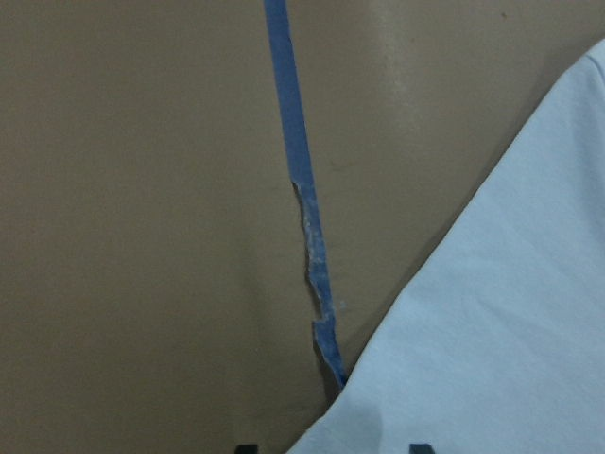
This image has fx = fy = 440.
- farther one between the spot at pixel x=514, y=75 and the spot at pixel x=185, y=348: The spot at pixel x=514, y=75.
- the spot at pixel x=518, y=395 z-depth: 18 centimeters.
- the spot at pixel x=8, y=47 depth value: 17 centimeters.
